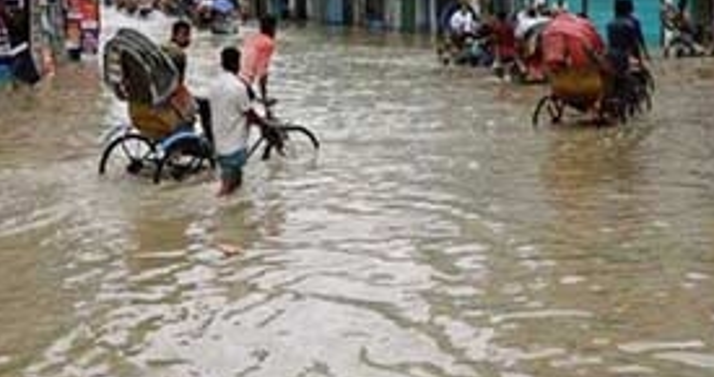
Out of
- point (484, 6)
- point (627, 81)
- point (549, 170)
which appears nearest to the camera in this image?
point (549, 170)

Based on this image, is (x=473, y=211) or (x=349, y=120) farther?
(x=349, y=120)

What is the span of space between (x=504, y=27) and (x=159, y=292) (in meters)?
20.2

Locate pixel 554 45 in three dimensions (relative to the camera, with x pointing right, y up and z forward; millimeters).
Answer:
(2338, 1692, 18089)

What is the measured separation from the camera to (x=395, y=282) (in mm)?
9277

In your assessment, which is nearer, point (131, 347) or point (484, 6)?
point (131, 347)

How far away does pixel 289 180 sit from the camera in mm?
13953

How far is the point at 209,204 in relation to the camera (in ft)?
40.9

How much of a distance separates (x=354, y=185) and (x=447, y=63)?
19432 millimetres

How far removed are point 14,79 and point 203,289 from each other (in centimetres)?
2002

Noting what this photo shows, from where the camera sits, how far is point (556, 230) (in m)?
11.0

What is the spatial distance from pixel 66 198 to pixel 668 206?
5.01m

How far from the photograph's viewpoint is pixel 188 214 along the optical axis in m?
12.0

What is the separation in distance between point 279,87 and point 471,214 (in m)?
16.3

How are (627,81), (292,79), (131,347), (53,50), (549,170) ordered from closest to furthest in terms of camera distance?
(131,347), (549,170), (627,81), (292,79), (53,50)

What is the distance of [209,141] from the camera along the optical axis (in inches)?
549

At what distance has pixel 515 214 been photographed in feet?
38.5

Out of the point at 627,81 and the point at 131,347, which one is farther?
the point at 627,81

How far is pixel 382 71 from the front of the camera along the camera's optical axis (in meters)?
31.7

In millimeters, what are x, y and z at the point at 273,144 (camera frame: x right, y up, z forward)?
(-819, 436, 15089)

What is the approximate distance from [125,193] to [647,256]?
200 inches

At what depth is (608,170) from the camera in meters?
14.4

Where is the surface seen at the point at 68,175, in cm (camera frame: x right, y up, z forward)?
(-275, 12, 1460)
